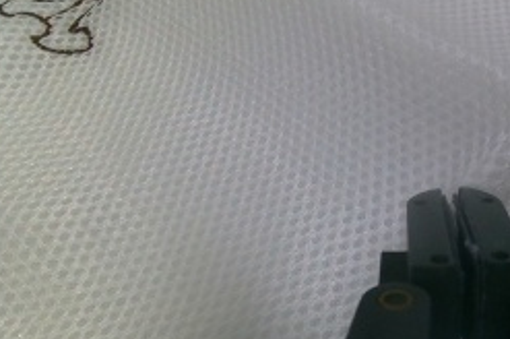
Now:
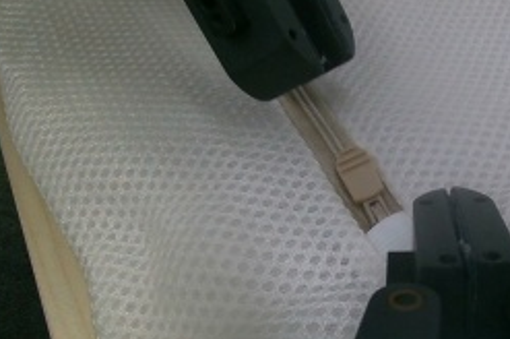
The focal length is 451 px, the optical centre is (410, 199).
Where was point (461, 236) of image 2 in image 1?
on the gripper
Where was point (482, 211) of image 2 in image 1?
on the gripper
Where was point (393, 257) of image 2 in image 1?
on the gripper
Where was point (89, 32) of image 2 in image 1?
out of view
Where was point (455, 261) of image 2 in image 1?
on the gripper
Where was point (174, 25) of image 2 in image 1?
out of view
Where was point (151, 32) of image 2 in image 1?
out of view
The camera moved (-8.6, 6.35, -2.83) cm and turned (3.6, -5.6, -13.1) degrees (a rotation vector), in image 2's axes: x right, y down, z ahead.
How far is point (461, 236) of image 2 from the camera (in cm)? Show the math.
In image 1: it moves with the camera, so can't triangulate
Depth by eye ≈ 8.6 cm
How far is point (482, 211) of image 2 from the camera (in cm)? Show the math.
In image 1: it moves with the camera, so can't triangulate
Depth by eye ≈ 9.2 cm
